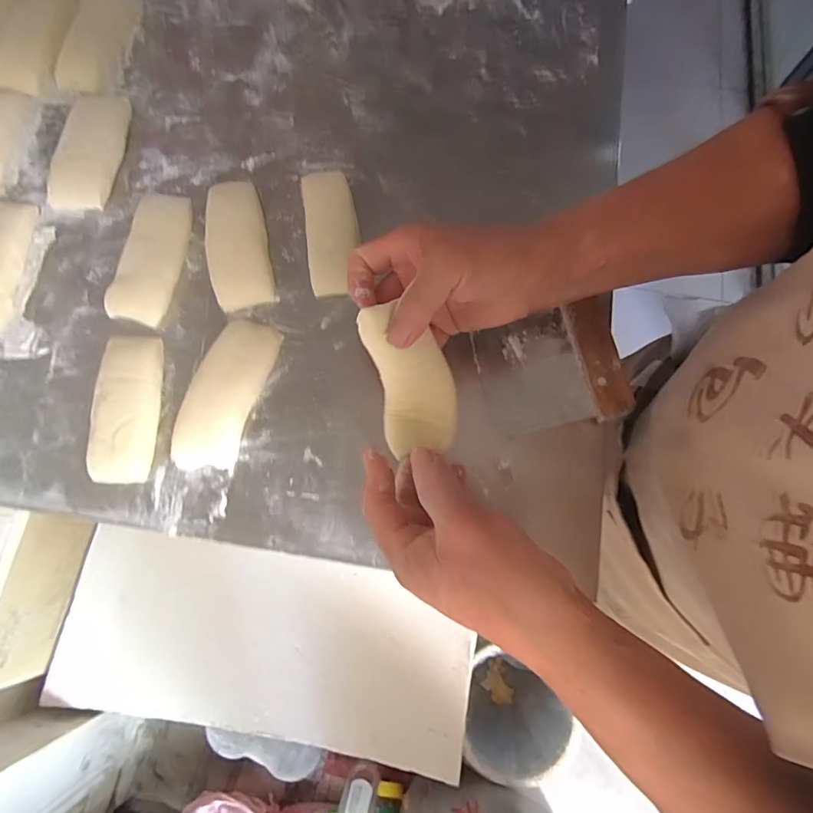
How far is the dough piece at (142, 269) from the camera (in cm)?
40.4
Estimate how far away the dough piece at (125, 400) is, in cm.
36.9
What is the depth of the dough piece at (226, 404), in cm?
37.4
